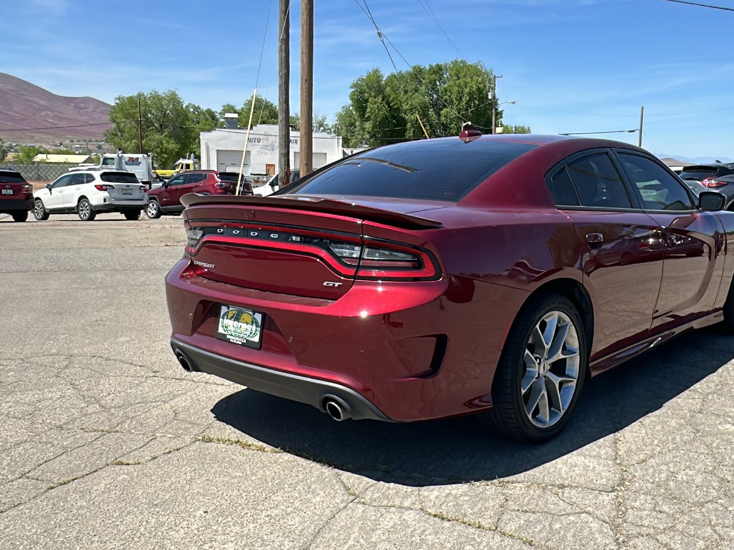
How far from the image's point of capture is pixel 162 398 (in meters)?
4.31

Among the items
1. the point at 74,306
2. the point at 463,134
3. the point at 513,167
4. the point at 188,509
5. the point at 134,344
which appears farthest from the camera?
the point at 74,306

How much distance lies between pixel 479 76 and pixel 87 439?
8030 cm

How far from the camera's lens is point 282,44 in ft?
58.8

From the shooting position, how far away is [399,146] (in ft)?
15.1

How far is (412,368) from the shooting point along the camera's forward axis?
291 centimetres

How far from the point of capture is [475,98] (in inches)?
3077

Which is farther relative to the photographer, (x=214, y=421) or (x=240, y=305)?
(x=214, y=421)

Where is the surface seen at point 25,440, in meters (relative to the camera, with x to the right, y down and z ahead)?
(-1.69, 0.82, 3.66)

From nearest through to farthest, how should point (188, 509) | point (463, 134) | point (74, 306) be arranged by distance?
point (188, 509) < point (463, 134) < point (74, 306)

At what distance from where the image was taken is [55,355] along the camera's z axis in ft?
17.4

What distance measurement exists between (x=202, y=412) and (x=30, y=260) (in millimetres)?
8278

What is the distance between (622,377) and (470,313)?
2.17 meters

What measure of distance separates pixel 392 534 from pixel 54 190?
2396 centimetres

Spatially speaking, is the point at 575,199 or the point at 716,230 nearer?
the point at 575,199

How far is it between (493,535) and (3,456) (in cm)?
232

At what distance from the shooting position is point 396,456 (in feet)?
11.2

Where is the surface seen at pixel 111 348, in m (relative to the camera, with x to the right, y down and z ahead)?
(-1.92, 0.55, 5.52)

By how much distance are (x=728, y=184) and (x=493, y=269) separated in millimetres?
14988

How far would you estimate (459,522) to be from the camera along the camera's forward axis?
108 inches

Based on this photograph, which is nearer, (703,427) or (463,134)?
(703,427)

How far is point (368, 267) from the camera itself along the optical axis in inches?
115

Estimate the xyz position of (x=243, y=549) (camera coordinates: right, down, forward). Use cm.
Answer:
(-44, 98, 257)
